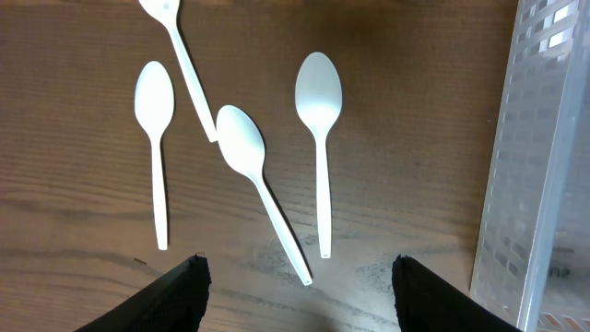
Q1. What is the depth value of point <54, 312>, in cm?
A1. 30.7cm from the camera.

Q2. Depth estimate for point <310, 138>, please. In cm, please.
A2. I'd say 24.7cm.

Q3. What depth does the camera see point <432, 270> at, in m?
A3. I'd estimate 0.246m.

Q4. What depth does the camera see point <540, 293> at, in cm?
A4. About 15.4cm.

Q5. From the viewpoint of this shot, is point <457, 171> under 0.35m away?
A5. Yep

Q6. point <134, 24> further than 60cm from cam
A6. Nope

